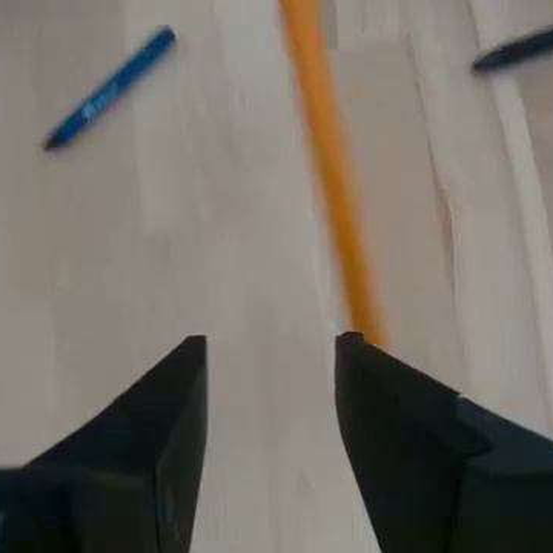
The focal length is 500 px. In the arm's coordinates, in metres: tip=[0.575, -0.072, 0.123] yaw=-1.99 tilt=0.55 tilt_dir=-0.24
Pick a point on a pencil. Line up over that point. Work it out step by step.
Pencil: pixel (329, 169)
Spot straight below the gripper: (285, 365)
Offset right in the image: about 0.022 m
Offset up in the image: about 0.093 m
Image right, in the arm's axes = (cos(yaw), sin(yaw)) = (cos(-1.99), sin(-1.99)) = (-0.407, -0.913)
Image up, in the arm's axes = (-sin(yaw), cos(yaw)) = (0.913, -0.407)
Move = offset right * image right + offset up * image up = 0.022 * (-0.407, -0.913) + 0.093 * (0.913, -0.407) = (0.076, -0.058) m
Target = tip + move = (0.575, -0.072) + (0.076, -0.058) = (0.651, -0.130) m
Length of the move = sqrt(0.076^2 + (-0.058)^2) = 0.096 m
Lined up to begin with (within 0.02 m)? 0.096 >= 0.02, so no
